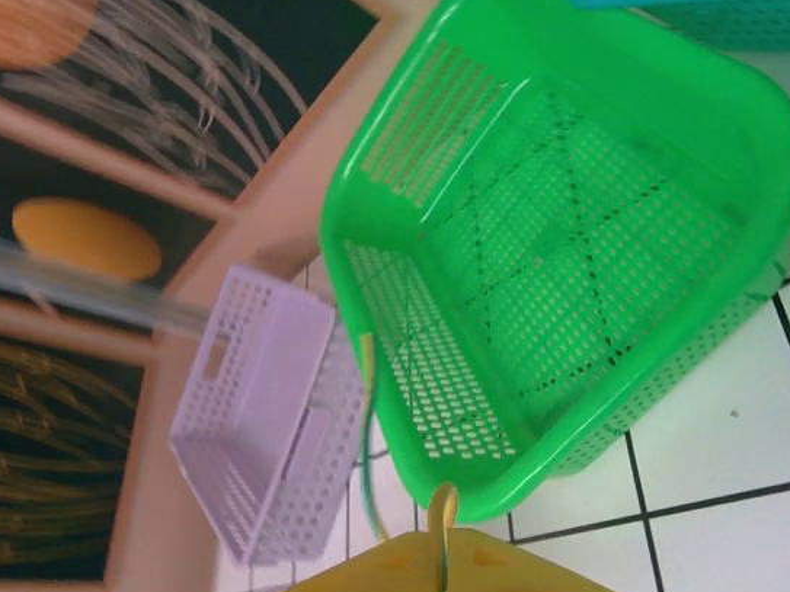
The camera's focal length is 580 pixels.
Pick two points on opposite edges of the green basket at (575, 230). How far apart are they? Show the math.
Real size: about 26.9 cm
Opposite edges: (402, 480), (674, 32)
Apparent size = sqrt((674 - 402)^2 + (480 - 32)^2) = 524 px
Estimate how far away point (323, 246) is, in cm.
50.9
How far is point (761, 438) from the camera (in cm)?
28.7
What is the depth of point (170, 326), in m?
0.903
